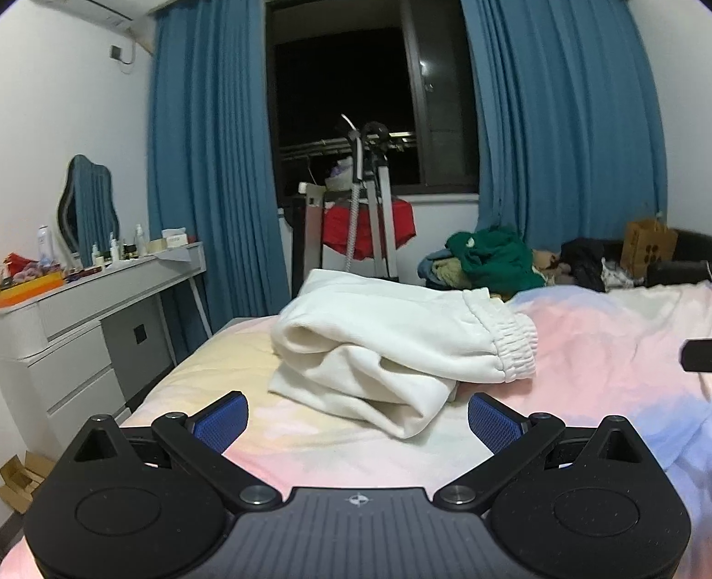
Q1. Which one is less deep in the scene, point (508, 317) or point (195, 296)?
A1. Depth-wise, of point (508, 317) and point (195, 296), the nearer is point (508, 317).

Q2. Which one is less deep in the scene, point (404, 232) or point (529, 333)?
A2. Depth-wise, of point (404, 232) and point (529, 333), the nearer is point (529, 333).

Q3. Which one is less deep in the scene, point (293, 319) or point (516, 265)?
A3. Depth-wise, of point (293, 319) and point (516, 265), the nearer is point (293, 319).

Q4. Point (160, 53) is how far from the camera?
A4. The camera depth at point (160, 53) is 160 cm.

Q5. Any idea how far point (293, 319) is from point (404, 232)?
A5. A straight line from point (293, 319) to point (404, 232) would be 119 cm long.

Q6. Length of the straight line joining point (508, 317) and point (516, 265)?
A6. Point (508, 317) and point (516, 265) are 114 cm apart.

